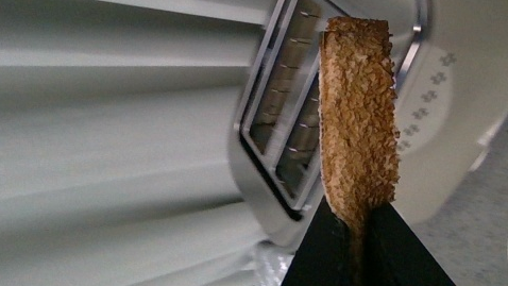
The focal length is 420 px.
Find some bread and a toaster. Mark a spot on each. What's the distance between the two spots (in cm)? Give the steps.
Bread: at (359, 160), depth: about 8.7 cm
Toaster: at (468, 35), depth: about 25.9 cm
Difference in the image plane: about 10.2 cm
Depth difference = 25.9 - 8.7 = 17.2 cm
Total distance = sqrt(difference in the image plane^2 + depth difference^2) = sqrt(10.2^2 + 17.2^2) = 20.0 cm
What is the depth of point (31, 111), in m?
0.36
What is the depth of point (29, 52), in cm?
32.8
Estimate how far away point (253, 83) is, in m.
0.37
